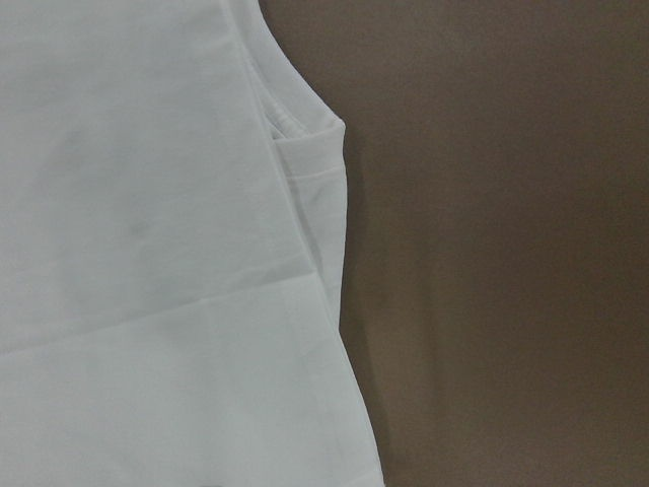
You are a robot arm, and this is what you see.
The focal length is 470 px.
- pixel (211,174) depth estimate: 258 mm
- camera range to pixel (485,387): 254 mm
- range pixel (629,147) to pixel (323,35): 177 mm
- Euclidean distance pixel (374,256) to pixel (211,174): 101 mm
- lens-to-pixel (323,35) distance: 259 mm
